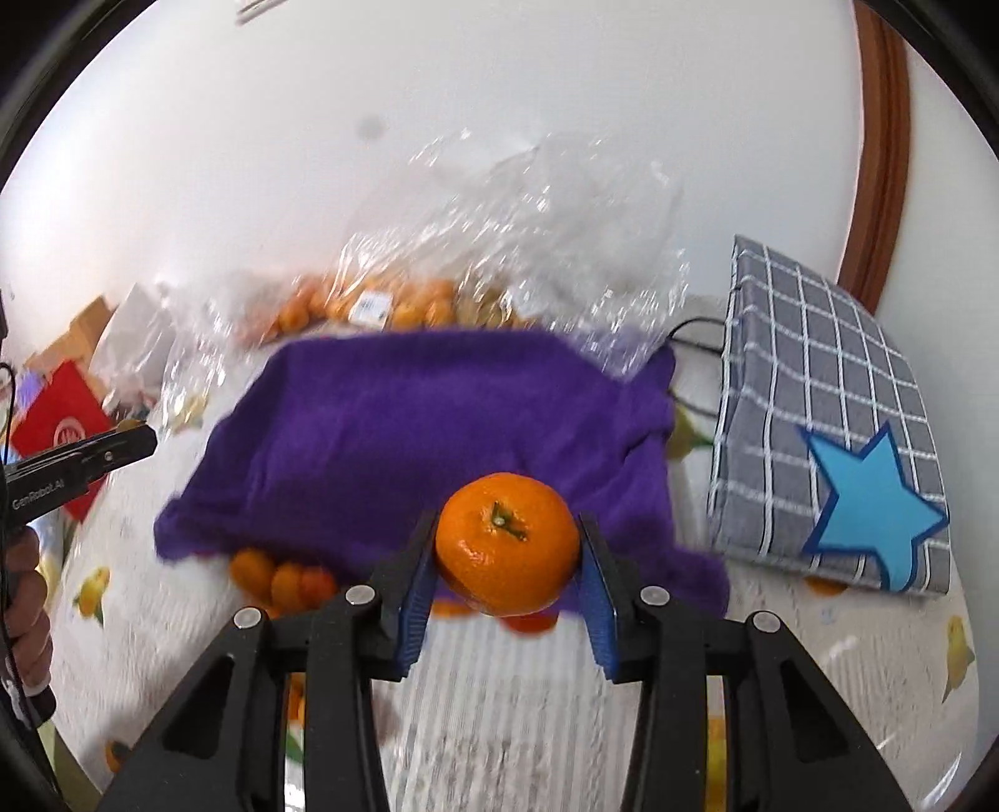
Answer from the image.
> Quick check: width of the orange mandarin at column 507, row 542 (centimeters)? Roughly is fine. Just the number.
4
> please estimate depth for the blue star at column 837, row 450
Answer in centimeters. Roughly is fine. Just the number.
21
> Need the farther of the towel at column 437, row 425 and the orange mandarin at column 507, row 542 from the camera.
towel
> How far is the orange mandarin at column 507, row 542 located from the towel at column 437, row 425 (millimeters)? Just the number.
196
